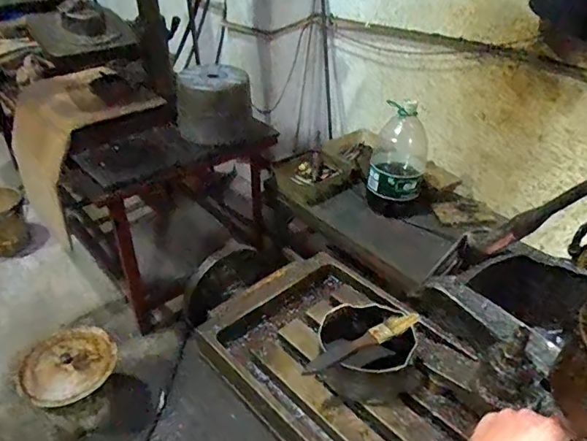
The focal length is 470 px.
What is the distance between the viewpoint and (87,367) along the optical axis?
1.292 m

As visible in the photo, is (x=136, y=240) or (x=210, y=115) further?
(x=136, y=240)

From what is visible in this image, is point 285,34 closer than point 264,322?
No

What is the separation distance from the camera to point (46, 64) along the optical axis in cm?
175.2

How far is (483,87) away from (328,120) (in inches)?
31.29

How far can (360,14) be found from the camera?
6.410ft

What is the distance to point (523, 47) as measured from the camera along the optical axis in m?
1.468

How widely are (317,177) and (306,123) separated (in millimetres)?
681

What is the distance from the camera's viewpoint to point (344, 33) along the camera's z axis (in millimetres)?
2008

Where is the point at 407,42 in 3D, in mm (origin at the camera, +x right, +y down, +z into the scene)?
(438, -682, 1805)

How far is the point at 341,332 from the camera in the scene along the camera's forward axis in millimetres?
612

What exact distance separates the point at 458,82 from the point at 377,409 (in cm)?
144.1

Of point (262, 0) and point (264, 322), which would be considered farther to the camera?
point (262, 0)

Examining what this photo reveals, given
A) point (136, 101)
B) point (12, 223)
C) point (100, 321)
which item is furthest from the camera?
point (12, 223)

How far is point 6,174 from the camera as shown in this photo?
2044 mm

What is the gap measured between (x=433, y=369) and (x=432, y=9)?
1483 millimetres

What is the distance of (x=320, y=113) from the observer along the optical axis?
2.256 m

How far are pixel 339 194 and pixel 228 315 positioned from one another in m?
1.078

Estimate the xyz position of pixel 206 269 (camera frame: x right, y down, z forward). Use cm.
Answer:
(-35.1, 19.5, 189.1)

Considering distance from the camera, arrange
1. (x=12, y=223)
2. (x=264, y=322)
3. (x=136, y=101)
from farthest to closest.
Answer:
1. (x=12, y=223)
2. (x=136, y=101)
3. (x=264, y=322)

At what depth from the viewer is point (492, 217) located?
5.054ft

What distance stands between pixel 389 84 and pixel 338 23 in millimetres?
348

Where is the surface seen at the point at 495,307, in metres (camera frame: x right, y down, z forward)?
(0.266, 0.114, 0.620)
